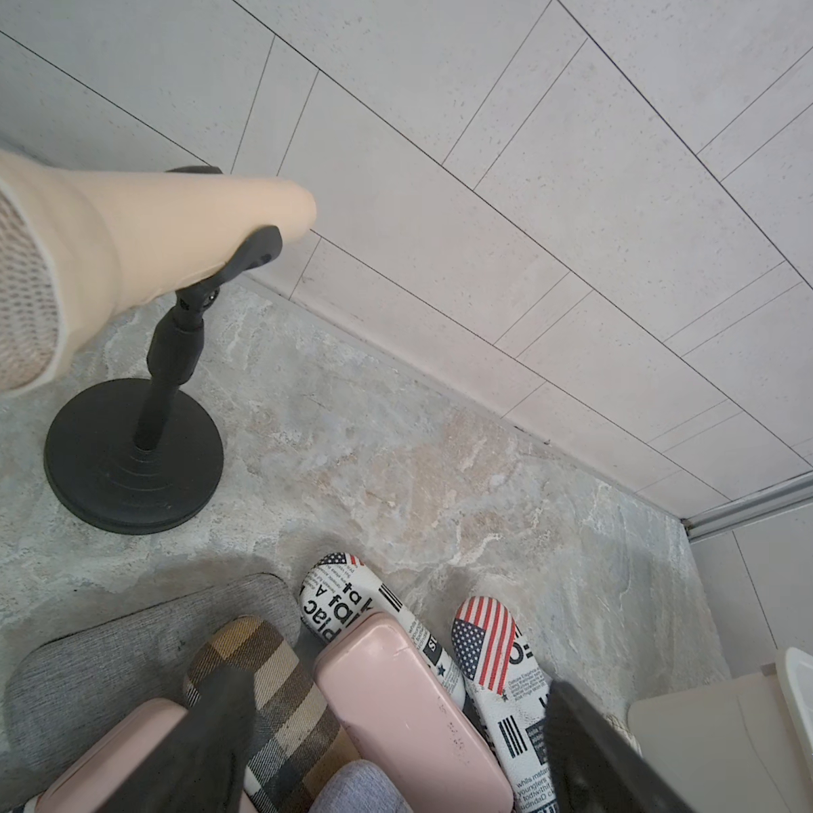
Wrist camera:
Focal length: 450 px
Which way the pink case at (397, 713) moves to reach the black stand at (135, 444), left or right in the image: left.
With the plaid case at (302, 746) as the reference, the black stand at (135, 444) lies to the left in the picture.
The plaid case at (302, 746) is the target; the vertical direction the black stand at (135, 444) needs to travel in the image is down.
Considering only the image's vertical axis, the way the pink case at (397, 713) lies from the black stand at (135, 444) is down.
